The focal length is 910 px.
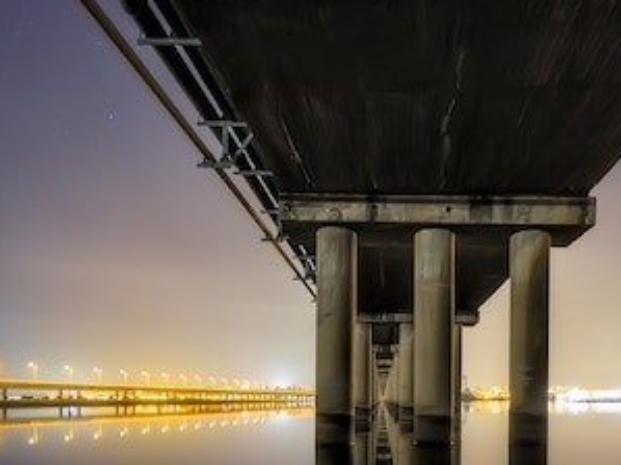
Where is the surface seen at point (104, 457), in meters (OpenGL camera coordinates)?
(-5.53, -6.14, -25.69)

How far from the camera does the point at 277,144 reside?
62.2 ft

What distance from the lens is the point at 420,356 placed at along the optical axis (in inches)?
929

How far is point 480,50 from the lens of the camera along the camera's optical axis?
12812mm

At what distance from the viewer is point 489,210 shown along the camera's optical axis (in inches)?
901

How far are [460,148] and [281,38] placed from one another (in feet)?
21.7

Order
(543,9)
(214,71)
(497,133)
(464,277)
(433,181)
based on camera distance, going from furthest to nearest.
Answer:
(464,277) > (433,181) > (497,133) > (214,71) > (543,9)

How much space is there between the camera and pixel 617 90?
46.5 ft

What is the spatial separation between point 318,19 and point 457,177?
9.84 meters

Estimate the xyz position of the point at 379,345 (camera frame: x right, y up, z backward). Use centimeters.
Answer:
(565, -933, -7498)

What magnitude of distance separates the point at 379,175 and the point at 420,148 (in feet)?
9.55

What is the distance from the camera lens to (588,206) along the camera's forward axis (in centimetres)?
2270

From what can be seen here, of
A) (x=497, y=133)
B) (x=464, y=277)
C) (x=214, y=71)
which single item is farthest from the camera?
(x=464, y=277)

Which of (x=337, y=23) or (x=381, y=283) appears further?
(x=381, y=283)

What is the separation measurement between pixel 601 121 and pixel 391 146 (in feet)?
14.8

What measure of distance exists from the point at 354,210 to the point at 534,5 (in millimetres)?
12913

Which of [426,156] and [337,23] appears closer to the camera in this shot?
[337,23]

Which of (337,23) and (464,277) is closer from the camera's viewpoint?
(337,23)

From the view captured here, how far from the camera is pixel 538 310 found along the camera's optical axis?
2293 centimetres

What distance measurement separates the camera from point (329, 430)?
73.0 feet

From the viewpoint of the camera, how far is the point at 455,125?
55.4 ft

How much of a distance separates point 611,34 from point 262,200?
14.5 m

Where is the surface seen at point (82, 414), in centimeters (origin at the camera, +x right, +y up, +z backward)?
(-1640, -1323, -6885)
